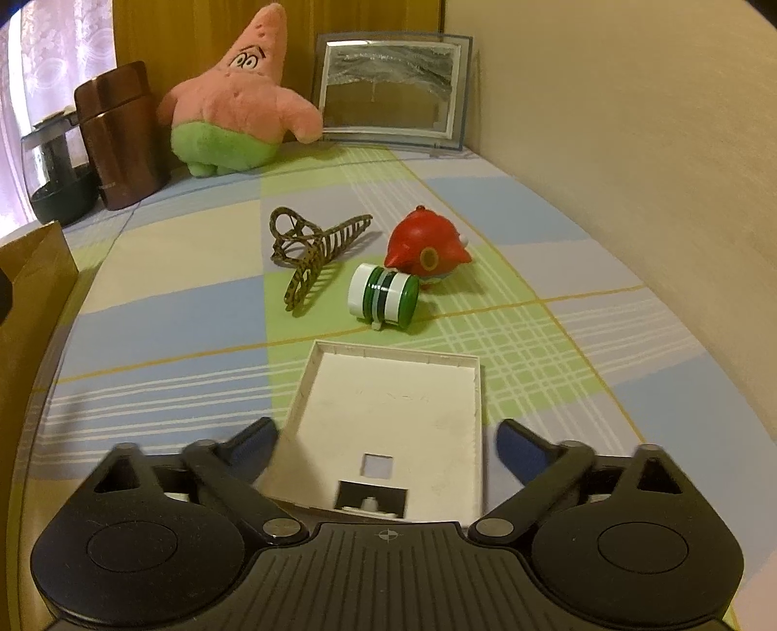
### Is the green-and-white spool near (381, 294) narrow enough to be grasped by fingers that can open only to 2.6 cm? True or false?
False.

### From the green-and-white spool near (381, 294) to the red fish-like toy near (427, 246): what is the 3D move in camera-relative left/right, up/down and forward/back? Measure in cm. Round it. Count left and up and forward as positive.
[-3, 3, 2]

